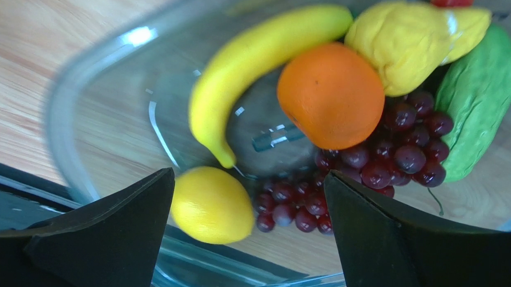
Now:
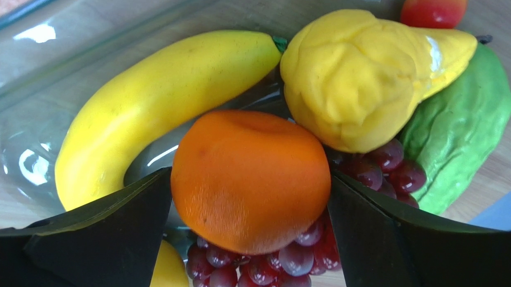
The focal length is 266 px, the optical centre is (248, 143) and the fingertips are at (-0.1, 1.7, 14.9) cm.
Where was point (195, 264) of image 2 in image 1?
[263, 199]
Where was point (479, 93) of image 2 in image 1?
[491, 53]
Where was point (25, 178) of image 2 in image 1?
[161, 119]
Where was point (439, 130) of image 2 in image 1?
[461, 85]
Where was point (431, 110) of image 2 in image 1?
[455, 72]
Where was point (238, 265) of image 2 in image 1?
[298, 198]
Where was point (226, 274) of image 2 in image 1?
[287, 206]
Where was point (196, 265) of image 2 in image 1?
[263, 200]
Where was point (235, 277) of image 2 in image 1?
[294, 209]
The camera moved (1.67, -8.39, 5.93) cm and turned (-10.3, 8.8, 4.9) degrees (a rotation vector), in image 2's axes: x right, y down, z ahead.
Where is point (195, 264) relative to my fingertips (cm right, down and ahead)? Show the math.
Match in image 1: (263, 199)
Lens distortion: small
Corrected for the turn = (263, 199) rotated by (10.3, -8.8, -4.9) degrees = (225, 151)
Shift in y = 151 − 264 = -113 px
Pixels from centre = 151 − 143 = 8 px
Depth = (focal length × move down − pixels from centre × move ahead) / shift = (266 × (-8.39) − 8 × 5.93) / (-113) = (-2231.74 − 47.44) / (-113) = -2279.18 / (-113) = 20.2 cm
Right of the camera = (x − centre x) × depth / focal length = (195 − 248) × 20.2 / 266 = -4.0 cm
Down from the camera = (y − centre y) × depth / focal length = (264 − 143) × 20.2 / 266 = 9.2 cm
From the fingertips = (right, down, depth) − fingertips = (-4.0, 9.2, 20.2) − (-0.1, 1.7, 14.9) = (-3.9, 7.5, 5.3) cm
Between the fingers? no
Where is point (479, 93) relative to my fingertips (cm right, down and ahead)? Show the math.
Match in image 1: (491, 53)
Lens distortion: small
Corrected for the turn = (491, 53) rotated by (10.3, -8.8, -4.9) degrees = (431, -8)
Shift in y = -8 − 93 = -101 px
Pixels from centre = -8 − 143 = -151 px
Depth = (focal length × move down − pixels from centre × move ahead) / shift = (266 × (-8.39) − (-151) × 5.93) / (-101) = (-2231.74 − (-895.43)) / (-101) = -1336.31 / (-101) = 13.2 cm
Right of the camera ≈ 11.6 cm
Down from the camera ≈ -2.6 cm
From the fingertips = (right, down, depth) − fingertips = (11.6, -2.6, 13.2) − (-0.1, 1.7, 14.9) = (11.7, -4.3, -1.7) cm
Between the fingers? no
